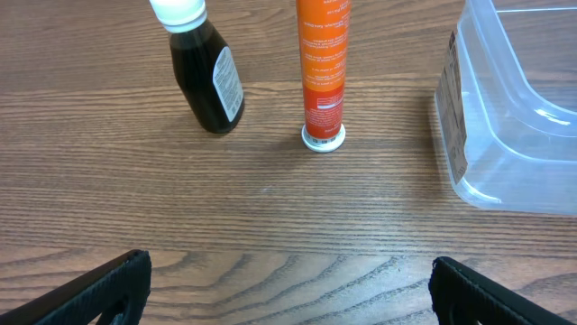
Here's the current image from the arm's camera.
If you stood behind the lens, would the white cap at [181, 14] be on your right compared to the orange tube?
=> no
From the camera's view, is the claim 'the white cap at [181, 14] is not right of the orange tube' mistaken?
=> no
